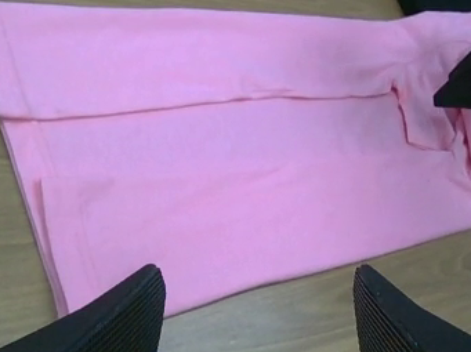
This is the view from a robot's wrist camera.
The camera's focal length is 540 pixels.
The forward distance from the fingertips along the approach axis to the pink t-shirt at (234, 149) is 231 mm.
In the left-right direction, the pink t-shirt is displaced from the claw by 29 mm to the left.
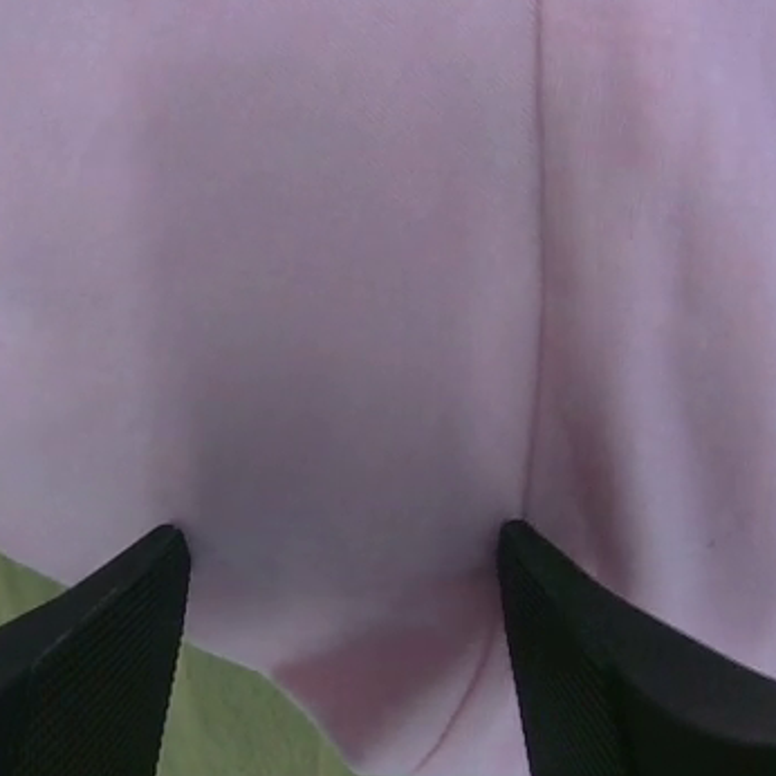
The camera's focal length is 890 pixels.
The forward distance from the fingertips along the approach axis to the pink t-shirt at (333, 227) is 17 mm.
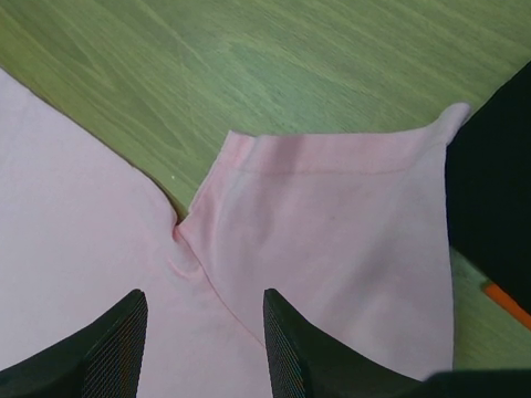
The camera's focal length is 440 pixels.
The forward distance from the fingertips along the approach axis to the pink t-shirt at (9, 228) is 167 mm.
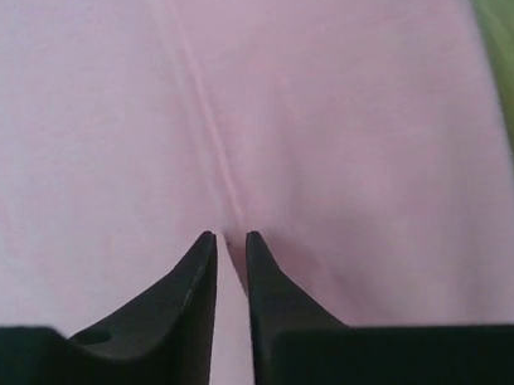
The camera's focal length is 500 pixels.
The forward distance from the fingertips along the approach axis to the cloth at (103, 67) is 63 mm.
